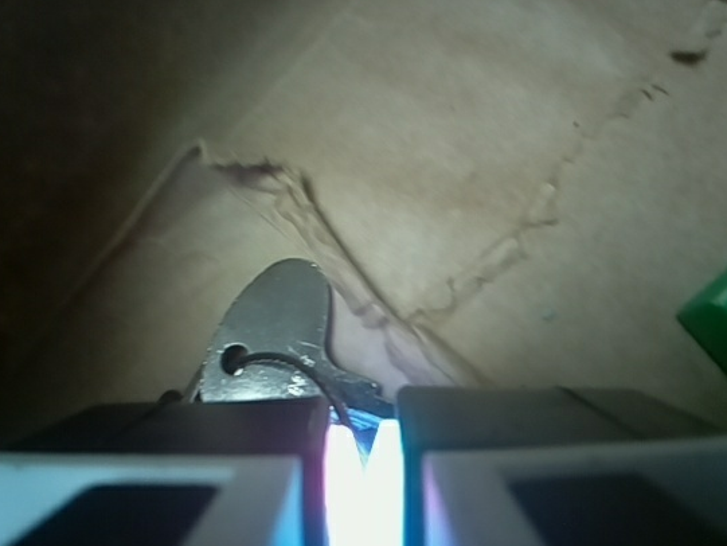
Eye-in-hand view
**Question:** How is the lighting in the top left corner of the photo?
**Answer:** Very dark and shadowy

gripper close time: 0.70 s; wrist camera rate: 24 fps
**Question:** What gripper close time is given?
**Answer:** 0.70 s

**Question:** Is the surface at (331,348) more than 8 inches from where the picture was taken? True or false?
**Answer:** False.

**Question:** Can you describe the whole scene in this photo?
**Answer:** Two dark gripper fingers reach in from the bottom edge, with a bright glow between them. Just beyond them is a flat, grey metal piece with a round hole and a thin ring or wire through it, resting on a creased, torn brown surface. Part of a green object shows at the right edge.

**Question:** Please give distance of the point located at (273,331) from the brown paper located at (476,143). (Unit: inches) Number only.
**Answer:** 2.1

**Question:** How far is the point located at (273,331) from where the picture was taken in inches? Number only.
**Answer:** 3.3

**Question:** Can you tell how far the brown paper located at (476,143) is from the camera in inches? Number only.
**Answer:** 3.5

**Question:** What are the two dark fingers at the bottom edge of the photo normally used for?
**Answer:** They are normally used for gripping and holding objects.

